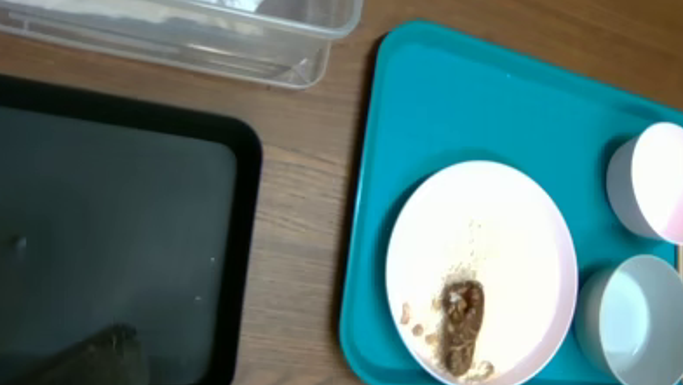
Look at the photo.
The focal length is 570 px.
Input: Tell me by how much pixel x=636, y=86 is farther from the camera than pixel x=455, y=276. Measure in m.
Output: 0.116 metres
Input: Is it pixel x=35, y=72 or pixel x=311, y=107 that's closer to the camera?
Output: pixel x=35, y=72
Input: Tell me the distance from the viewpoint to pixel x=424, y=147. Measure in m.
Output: 0.479 metres
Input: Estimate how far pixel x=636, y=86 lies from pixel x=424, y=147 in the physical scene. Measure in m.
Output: 0.283 metres
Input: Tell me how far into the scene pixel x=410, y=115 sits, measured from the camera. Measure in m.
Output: 0.479 metres
